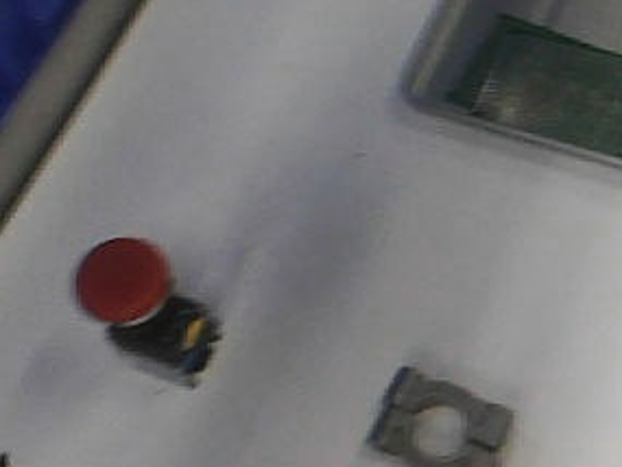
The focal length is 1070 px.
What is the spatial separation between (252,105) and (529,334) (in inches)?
7.44

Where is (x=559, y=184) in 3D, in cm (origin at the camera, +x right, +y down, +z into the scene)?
(11.6, -2.3, 49.3)

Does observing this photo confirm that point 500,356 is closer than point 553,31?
Yes

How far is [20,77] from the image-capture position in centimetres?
54.0

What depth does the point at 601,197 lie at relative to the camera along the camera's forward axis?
485mm

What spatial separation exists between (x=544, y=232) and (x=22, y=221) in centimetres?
25.4

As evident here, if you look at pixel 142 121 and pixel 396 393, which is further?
pixel 142 121

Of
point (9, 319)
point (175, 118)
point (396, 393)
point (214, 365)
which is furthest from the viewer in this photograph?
point (175, 118)

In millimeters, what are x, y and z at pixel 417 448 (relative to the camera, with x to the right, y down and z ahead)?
(44, 88, 433)

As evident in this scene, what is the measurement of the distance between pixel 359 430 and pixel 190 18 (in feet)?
0.836

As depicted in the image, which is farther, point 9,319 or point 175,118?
point 175,118

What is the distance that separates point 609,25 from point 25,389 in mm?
329

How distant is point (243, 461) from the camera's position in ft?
1.493

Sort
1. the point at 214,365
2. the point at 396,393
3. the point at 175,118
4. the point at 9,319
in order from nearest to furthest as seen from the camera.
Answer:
the point at 396,393
the point at 214,365
the point at 9,319
the point at 175,118

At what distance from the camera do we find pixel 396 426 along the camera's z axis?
17.23 inches

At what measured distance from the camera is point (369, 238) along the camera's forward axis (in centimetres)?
49.8

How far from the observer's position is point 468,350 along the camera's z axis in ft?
1.511

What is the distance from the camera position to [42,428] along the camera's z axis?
480mm

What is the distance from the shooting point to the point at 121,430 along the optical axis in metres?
0.472

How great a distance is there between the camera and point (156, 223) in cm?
52.4

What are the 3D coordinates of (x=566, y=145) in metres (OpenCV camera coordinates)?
(0.120, -0.042, 0.499)

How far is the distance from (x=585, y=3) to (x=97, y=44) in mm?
252

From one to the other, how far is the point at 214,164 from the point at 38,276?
0.327ft
